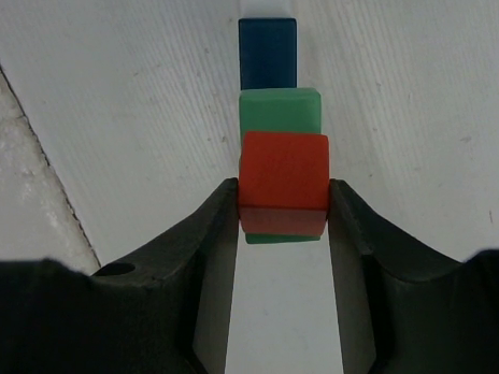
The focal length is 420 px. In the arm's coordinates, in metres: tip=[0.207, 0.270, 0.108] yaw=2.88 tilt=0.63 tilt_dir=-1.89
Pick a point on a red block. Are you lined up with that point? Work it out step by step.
Red block: pixel (285, 166)
Spot straight below the gripper: (286, 177)
Error right in the image ≈ 0.000 m
Error up in the image ≈ 0.007 m
Image right, in the arm's axes = (cos(yaw), sin(yaw)) = (cos(2.88), sin(2.88)) = (-0.966, 0.259)
Image up, in the arm's axes = (-sin(yaw), cos(yaw)) = (-0.259, -0.966)
Move = error right × image right + error up × image up = 0.000 × (-0.966, 0.259) + 0.007 × (-0.259, -0.966) = (-0.002, -0.007) m
Target = tip + move = (0.207, 0.270) + (-0.002, -0.007) = (0.205, 0.263) m
Length of the move = √((-0.002)² + (-0.007)²) = 0.007 m
Lined up (within 0.02 m)? 0.007 < 0.02, so yes
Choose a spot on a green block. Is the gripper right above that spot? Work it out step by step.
Green block: pixel (277, 110)
Spot straight below the gripper: (286, 177)
Error right in the image ≈ -0.002 m
Error up in the image ≈ 0.023 m
Image right, in the arm's axes = (cos(yaw), sin(yaw)) = (cos(2.88), sin(2.88)) = (-0.966, 0.259)
Image up, in the arm's axes = (-sin(yaw), cos(yaw)) = (-0.259, -0.966)
Move = error right × image right + error up × image up = -0.002 × (-0.966, 0.259) + 0.023 × (-0.259, -0.966) = (-0.004, -0.023) m
Target = tip + move = (0.207, 0.270) + (-0.004, -0.023) = (0.203, 0.247) m
Length of the move = √((-0.004)² + (-0.023)²) = 0.023 m
Lined up (within 0.02 m)? 0.023 ≥ 0.02, so no
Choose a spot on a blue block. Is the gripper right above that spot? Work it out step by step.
Blue block: pixel (266, 39)
Spot straight below the gripper: (286, 177)
Error right in the image ≈ -0.007 m
Error up in the image ≈ 0.046 m
Image right, in the arm's axes = (cos(yaw), sin(yaw)) = (cos(2.88), sin(2.88)) = (-0.966, 0.259)
Image up, in the arm's axes = (-sin(yaw), cos(yaw)) = (-0.259, -0.966)
Move = error right × image right + error up × image up = -0.007 × (-0.966, 0.259) + 0.046 × (-0.259, -0.966) = (-0.005, -0.046) m
Target = tip + move = (0.207, 0.270) + (-0.005, -0.046) = (0.202, 0.224) m
Length of the move = √((-0.005)² + (-0.046)²) = 0.046 m
Lined up (within 0.02 m)? 0.046 ≥ 0.02, so no
